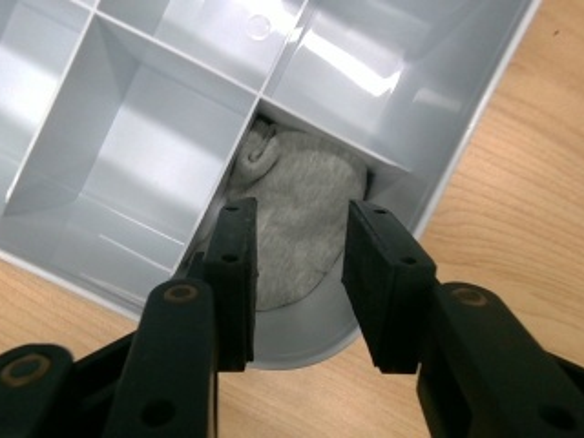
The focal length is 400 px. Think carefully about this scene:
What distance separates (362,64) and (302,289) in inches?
4.40

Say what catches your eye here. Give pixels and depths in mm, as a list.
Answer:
- grey sock [298, 219]: 160 mm

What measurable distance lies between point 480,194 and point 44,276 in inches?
7.60

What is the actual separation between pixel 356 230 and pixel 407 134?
0.088m

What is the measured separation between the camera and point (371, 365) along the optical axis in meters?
0.205

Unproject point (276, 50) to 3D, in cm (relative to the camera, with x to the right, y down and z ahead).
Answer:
(-0.8, -8.0, 18.8)

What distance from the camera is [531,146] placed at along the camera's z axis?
0.673 feet

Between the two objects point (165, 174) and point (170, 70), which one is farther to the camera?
point (165, 174)

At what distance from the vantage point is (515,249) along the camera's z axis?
0.684 feet

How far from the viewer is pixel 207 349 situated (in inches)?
2.19

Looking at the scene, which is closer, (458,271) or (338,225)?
(338,225)

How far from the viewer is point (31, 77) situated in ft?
0.580

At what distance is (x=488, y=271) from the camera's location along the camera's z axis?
0.208 meters

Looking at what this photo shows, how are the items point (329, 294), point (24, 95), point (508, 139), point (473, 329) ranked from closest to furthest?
point (473, 329)
point (329, 294)
point (24, 95)
point (508, 139)

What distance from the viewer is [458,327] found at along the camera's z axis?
6.3 cm

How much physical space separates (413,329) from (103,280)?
0.095 m

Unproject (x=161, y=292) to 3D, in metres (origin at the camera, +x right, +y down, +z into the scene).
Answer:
(-0.023, 0.013, 0.067)

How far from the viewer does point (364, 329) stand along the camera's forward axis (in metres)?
0.088
